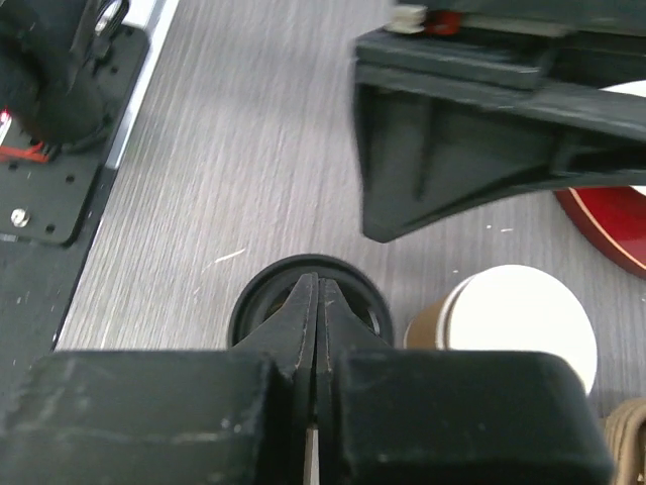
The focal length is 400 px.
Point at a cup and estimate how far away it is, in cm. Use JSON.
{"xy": [512, 307], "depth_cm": 21.9}
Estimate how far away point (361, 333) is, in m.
0.091
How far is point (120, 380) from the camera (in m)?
0.033
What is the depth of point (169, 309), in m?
0.288
